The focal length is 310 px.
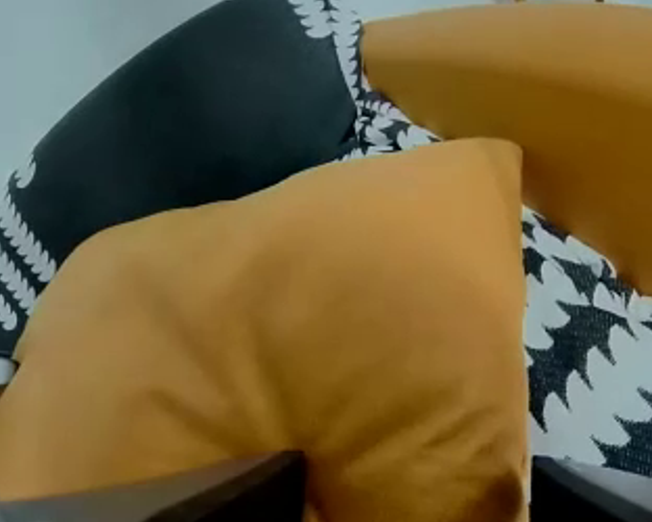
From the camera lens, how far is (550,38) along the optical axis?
5.58 inches

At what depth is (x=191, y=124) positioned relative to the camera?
41.8cm

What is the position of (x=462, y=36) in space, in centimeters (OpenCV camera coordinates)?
(9.9, -19.0, 22.2)

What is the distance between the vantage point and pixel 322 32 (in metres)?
0.396

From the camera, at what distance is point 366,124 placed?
1.291 feet

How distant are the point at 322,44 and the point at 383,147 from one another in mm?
175

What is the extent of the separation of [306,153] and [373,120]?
0.104m

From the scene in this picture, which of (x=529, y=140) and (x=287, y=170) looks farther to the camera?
(x=287, y=170)

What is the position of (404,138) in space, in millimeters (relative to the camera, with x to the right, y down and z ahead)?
(78, -133, 327)

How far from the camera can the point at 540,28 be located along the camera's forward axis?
14.9cm

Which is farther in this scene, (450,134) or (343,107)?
(343,107)

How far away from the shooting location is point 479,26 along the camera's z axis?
20.4 centimetres

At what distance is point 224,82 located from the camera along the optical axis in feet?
1.337

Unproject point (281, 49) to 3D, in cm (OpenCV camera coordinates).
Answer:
(-7.1, -27.8, 40.0)

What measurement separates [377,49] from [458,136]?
17.3cm

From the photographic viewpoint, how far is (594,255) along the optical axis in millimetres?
160

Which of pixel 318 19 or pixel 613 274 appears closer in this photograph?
pixel 613 274

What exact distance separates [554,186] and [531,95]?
63mm

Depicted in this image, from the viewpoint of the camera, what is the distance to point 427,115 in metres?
0.299

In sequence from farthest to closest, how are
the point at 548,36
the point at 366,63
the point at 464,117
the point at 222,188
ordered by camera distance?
the point at 222,188 → the point at 366,63 → the point at 464,117 → the point at 548,36

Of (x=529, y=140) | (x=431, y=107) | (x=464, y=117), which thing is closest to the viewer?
(x=529, y=140)

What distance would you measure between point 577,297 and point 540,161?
98 millimetres

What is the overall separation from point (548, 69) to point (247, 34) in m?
0.387
